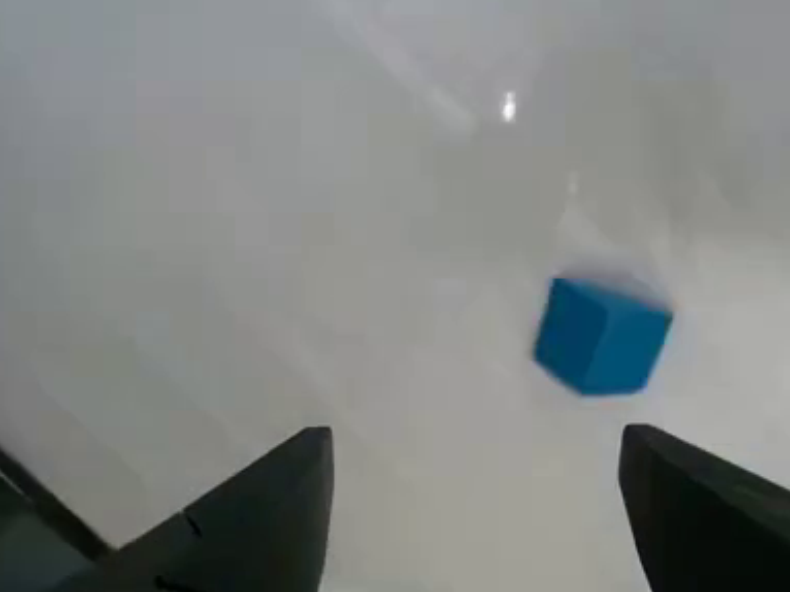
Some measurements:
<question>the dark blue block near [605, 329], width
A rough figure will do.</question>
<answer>0.04 m</answer>
